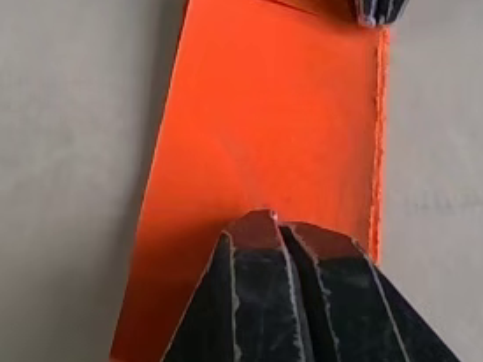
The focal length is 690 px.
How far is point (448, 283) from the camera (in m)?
0.106
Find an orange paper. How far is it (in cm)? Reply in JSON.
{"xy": [273, 125], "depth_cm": 11.4}
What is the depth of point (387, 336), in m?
0.070
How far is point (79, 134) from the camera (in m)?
0.113
